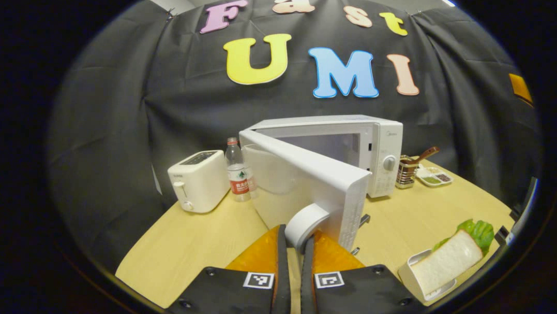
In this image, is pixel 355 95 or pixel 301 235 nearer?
pixel 301 235

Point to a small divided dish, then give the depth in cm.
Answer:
[433, 177], 46.2 cm

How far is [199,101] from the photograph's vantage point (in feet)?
2.346

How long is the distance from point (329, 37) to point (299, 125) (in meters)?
0.712

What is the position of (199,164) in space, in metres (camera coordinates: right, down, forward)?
(-0.245, 0.027, 0.473)

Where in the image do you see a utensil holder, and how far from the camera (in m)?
(407, 171), 0.457 m

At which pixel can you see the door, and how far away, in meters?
(306,183), 0.146 meters

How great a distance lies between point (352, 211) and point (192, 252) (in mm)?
407

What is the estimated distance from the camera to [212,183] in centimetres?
52.3

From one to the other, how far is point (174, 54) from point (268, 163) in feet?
3.270

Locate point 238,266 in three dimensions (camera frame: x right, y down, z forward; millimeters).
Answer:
(-28, 79, 82)

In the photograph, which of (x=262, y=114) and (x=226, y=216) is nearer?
(x=226, y=216)

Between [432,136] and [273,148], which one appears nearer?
[273,148]

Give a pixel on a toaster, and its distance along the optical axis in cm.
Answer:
(198, 180), 45.5 cm

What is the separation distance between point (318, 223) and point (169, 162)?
3.088ft

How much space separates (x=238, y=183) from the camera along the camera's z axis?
21.37 inches

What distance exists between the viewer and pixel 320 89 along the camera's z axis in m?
0.721

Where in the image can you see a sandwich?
[452,258]

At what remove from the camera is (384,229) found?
12.54 inches

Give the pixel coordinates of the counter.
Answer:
(191, 242)

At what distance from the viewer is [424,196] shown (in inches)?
15.65

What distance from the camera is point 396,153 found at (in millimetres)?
388

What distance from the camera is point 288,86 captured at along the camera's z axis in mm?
717
